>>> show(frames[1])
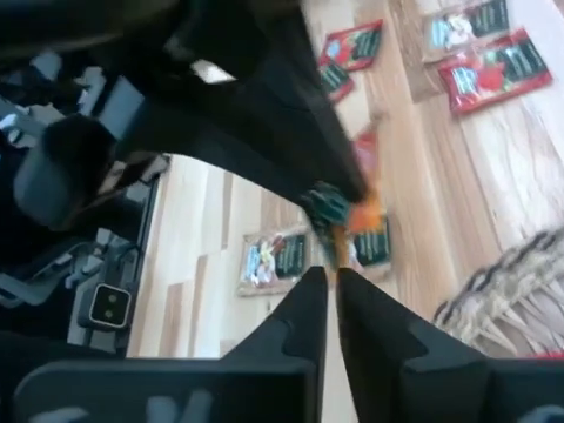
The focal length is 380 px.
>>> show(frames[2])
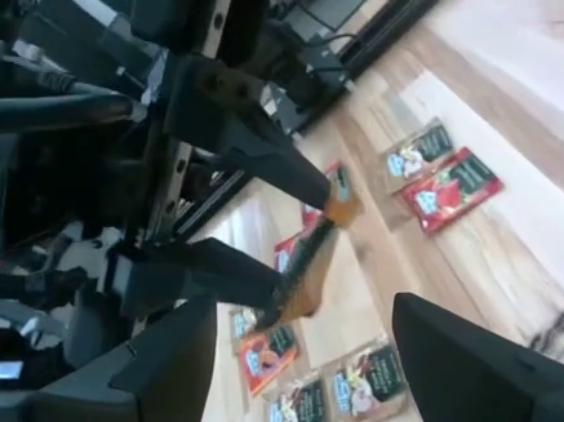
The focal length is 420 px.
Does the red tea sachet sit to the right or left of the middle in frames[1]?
right
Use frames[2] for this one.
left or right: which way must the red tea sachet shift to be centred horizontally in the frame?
left
